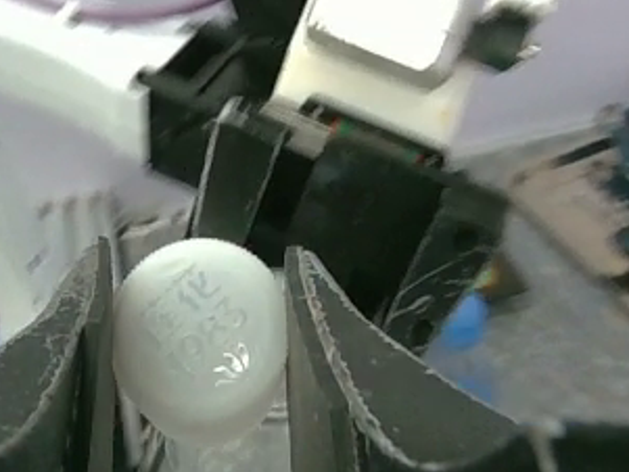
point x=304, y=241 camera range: 28 cm
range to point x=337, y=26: 22 cm
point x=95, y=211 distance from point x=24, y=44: 55 cm
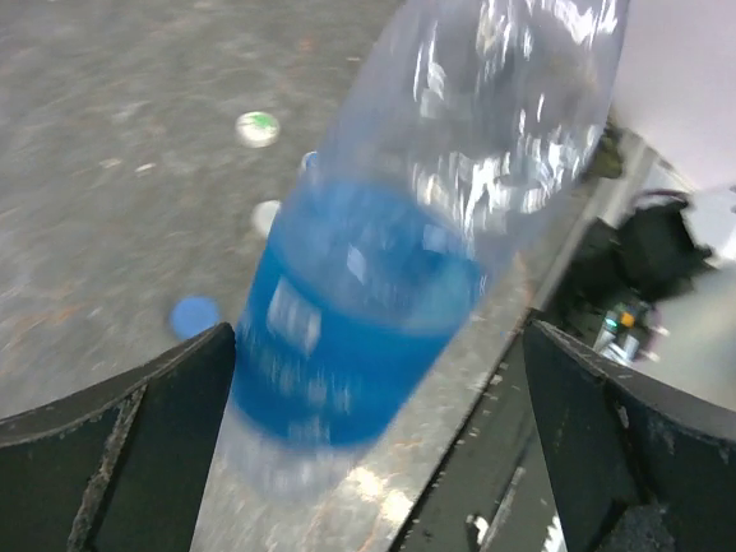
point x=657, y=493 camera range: 8 cm
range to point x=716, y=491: 6 cm
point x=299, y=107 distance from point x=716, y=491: 50 cm
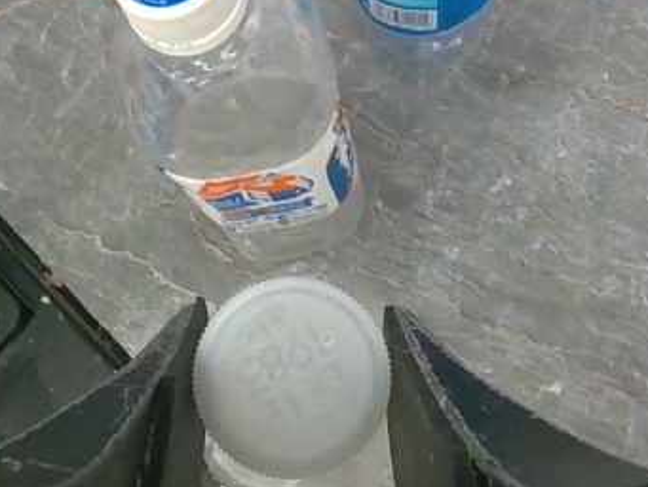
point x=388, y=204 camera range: 35 cm
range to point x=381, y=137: 36 cm
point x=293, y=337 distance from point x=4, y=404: 28 cm
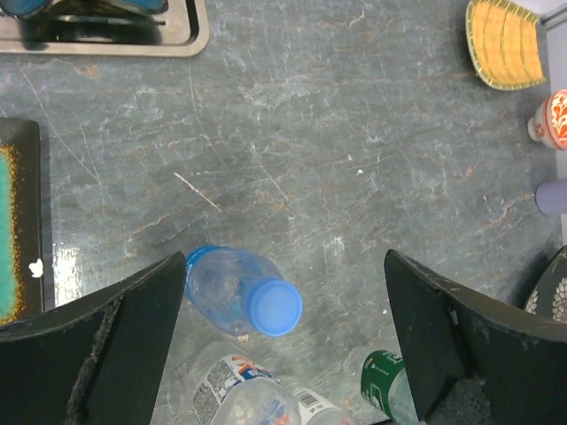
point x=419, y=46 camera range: 57 cm
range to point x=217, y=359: 36 cm
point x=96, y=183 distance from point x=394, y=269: 33 cm
